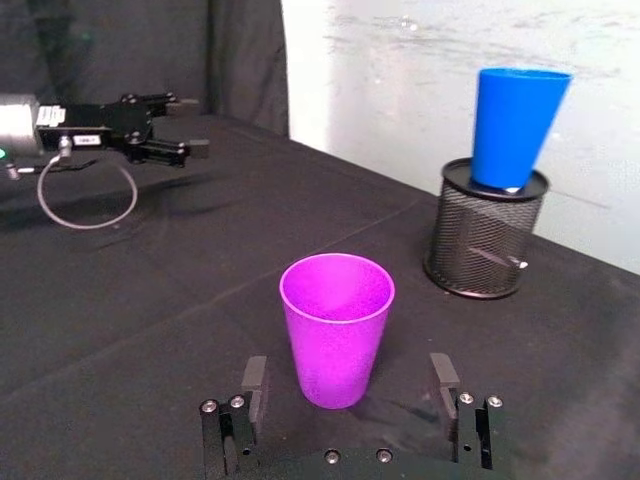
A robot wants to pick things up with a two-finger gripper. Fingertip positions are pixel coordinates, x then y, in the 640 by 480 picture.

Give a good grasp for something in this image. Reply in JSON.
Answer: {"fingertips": [[263, 316], [407, 324]]}

